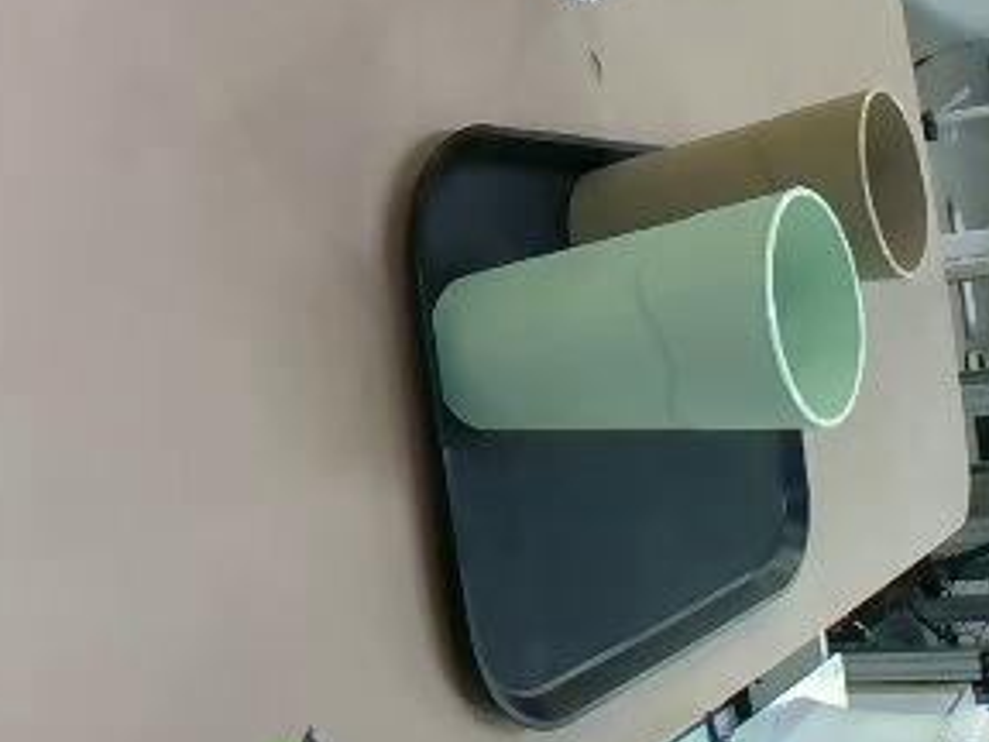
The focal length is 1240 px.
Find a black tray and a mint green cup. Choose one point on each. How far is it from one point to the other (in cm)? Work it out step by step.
Black tray: pixel (602, 551), depth ~ 58.5 cm
Mint green cup: pixel (715, 317), depth ~ 42.0 cm
Offset across the image ~ 12.3 cm
Depth offset = 58.5 - 42.0 = 16.5 cm
Total distance = sqrt(offset across the image**2 + depth offset**2) = sqrt(12.3**2 + 16.5**2) = 20.6 cm
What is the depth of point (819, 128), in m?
0.527
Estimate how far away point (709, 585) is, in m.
0.673
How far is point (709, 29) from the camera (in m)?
0.769
